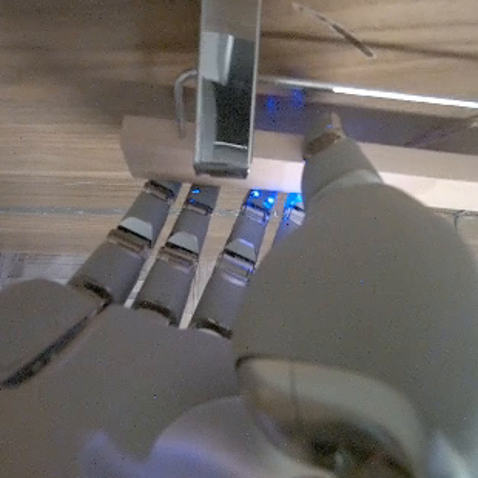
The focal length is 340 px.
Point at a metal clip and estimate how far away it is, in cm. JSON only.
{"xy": [230, 71], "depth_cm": 9.5}
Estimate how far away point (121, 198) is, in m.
0.292
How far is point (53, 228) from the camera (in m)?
0.410
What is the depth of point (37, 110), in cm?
17.0
